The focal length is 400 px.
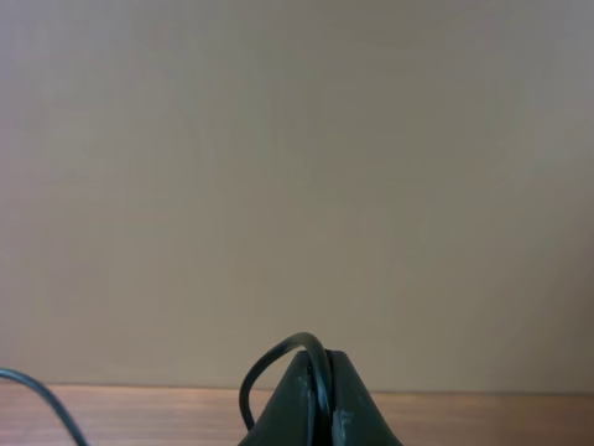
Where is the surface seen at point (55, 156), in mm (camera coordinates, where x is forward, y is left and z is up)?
(527, 306, 84)

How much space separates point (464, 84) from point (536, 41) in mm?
82

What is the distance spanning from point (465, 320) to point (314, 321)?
226mm

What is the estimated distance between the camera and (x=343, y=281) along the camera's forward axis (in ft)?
1.875

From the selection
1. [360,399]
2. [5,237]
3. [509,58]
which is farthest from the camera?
[5,237]

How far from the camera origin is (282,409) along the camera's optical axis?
6.5 centimetres

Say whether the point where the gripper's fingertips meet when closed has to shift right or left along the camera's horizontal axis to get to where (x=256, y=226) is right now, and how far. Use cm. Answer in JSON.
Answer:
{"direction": "left", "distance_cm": 5.9}

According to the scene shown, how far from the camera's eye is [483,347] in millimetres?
604

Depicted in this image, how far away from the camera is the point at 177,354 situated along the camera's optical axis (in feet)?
2.191

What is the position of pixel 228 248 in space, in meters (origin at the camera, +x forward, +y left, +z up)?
(0.564, 0.094, -0.035)

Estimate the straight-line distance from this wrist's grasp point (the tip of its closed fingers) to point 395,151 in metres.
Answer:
0.418

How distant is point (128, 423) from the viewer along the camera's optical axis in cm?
65.9

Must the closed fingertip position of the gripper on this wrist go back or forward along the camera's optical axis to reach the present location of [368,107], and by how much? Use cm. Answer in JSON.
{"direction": "forward", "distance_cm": 36.3}

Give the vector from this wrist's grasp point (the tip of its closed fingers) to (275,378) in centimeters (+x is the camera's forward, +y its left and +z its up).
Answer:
(57.9, 4.1, -22.5)

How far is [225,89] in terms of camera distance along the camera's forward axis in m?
0.467

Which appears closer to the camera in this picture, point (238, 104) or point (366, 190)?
point (238, 104)

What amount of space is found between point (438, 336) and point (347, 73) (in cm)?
40.8

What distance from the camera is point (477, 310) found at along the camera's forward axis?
573mm

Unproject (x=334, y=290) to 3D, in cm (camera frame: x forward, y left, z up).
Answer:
(58.0, -5.6, -9.7)

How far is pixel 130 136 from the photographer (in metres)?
0.504

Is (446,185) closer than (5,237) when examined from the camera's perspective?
Yes

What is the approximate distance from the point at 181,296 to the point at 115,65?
0.325 m

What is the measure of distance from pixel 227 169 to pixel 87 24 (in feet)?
0.706

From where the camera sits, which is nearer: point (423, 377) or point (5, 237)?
point (5, 237)

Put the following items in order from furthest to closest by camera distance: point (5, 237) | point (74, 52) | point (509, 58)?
point (5, 237)
point (74, 52)
point (509, 58)

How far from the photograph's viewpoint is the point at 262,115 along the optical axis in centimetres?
47.6

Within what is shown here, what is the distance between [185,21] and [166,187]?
201mm
